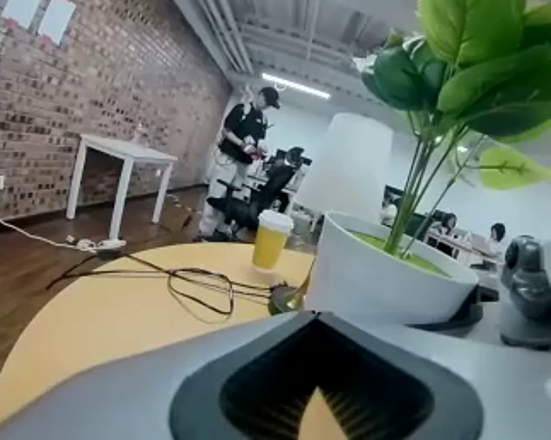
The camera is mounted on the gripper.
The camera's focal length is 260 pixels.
Say how far the spot at pixel <278, 4> is from the spot at pixel <304, 115>. Answer in metres. Digits only.
=> 2.31
From the camera, how far is the spot at pixel <115, 45>? Answer in metres. Digits only.
=> 1.76
Ranking the spot at pixel <304, 115> and the spot at pixel <205, 7> by distance from the camera, which comes out farther?
=> spot at pixel <304, 115>
Estimate how far the spot at pixel <200, 133> lies from the spot at pixel <202, 147> in the physical scene. Answer in metres. Digits only.
=> 0.34
I want to know how far the spot at pixel <174, 295> is from the camera. Answer in metres. Digits only.
=> 0.43
The spot at pixel <115, 45> from the spot at pixel <205, 7>, distance? Answer in metres. Digits only.
=> 1.23
depth of the spot at pixel <278, 4>
Answer in metres. Digits only.
=> 2.55
